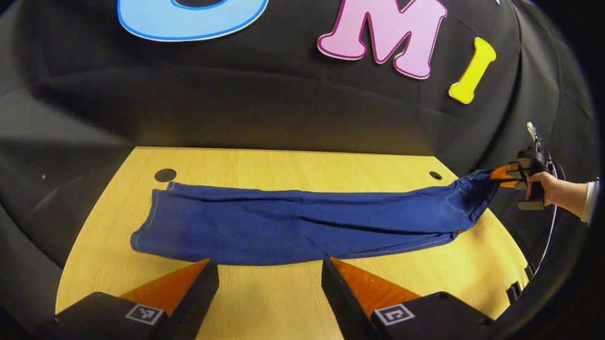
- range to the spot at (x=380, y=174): 642 mm
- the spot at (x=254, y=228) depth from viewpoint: 380 mm
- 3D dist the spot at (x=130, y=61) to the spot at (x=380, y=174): 721 mm
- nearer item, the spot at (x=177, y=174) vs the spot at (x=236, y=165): the spot at (x=177, y=174)
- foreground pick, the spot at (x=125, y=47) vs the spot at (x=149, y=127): the spot at (x=125, y=47)
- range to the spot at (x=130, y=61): 291 mm
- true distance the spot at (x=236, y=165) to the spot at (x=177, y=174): 153 mm
